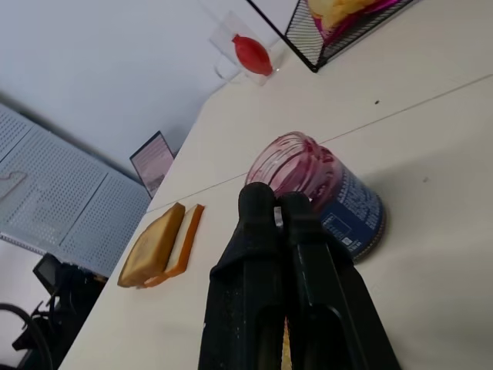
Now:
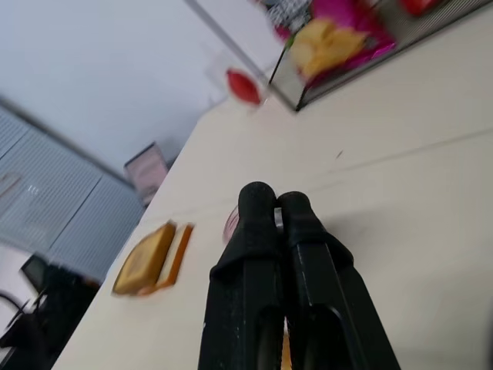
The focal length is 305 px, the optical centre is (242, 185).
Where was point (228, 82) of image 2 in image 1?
[235, 52]
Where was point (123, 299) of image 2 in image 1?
[130, 290]
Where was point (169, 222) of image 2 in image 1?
[177, 205]
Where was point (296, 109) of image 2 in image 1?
[314, 69]
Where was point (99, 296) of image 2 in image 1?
[105, 291]
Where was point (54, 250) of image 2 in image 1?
[63, 247]
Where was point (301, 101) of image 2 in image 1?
[320, 59]
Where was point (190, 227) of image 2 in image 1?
[200, 209]
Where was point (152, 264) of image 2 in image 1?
[160, 249]
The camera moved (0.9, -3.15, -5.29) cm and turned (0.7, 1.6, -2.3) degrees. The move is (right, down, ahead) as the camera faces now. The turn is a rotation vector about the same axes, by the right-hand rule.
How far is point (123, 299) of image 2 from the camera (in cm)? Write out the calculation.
Match in image 1: (130, 290)
Lens distortion: small
With the camera's turn undone = (130, 290) rotated by (-0.7, -1.6, 2.3) degrees = (115, 291)
Parallax in x = 115 - 123 = -8 px, too small to triangulate
Estimated depth ≈ 53.2 cm
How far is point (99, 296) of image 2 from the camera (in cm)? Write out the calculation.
Match in image 1: (105, 291)
Lens distortion: small
With the camera's turn undone = (105, 291) rotated by (-0.7, -1.6, 2.3) degrees = (90, 291)
Parallax in x = 90 - 99 = -9 px, too small to triangulate
Estimated depth ≈ 63.0 cm
